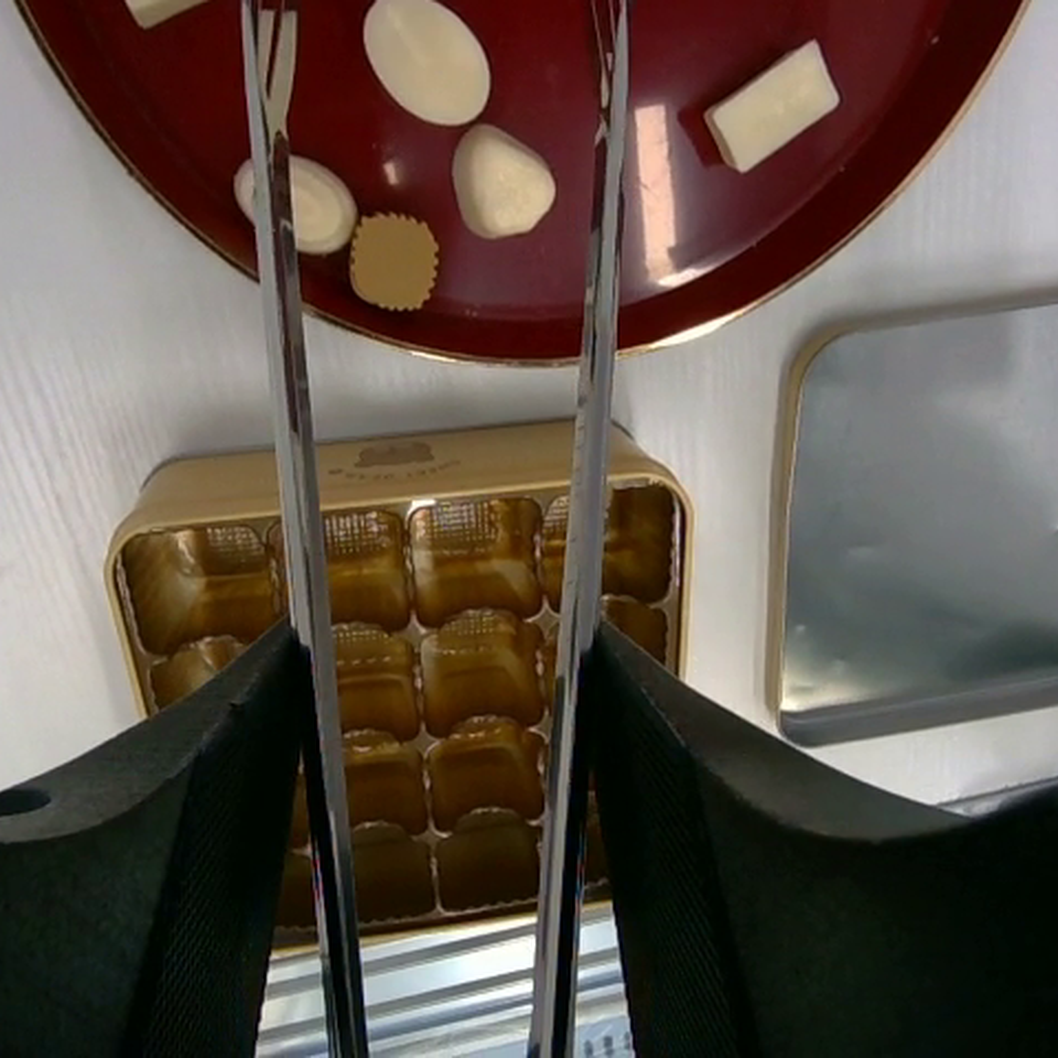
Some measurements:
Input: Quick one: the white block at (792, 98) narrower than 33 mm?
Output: yes
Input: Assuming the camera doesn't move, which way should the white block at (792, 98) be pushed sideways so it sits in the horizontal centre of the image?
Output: left
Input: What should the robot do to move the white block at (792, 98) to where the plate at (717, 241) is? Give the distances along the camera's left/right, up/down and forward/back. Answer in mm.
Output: 14 mm left, 34 mm down, 30 mm forward
